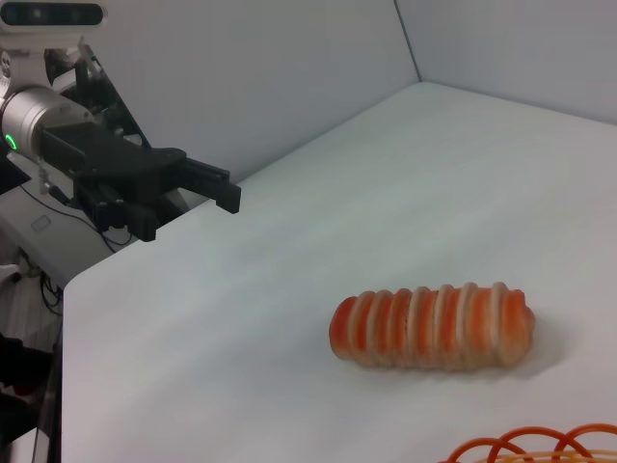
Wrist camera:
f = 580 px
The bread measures 56 millimetres across.
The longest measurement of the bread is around 145 millimetres.
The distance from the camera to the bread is 394 millimetres.
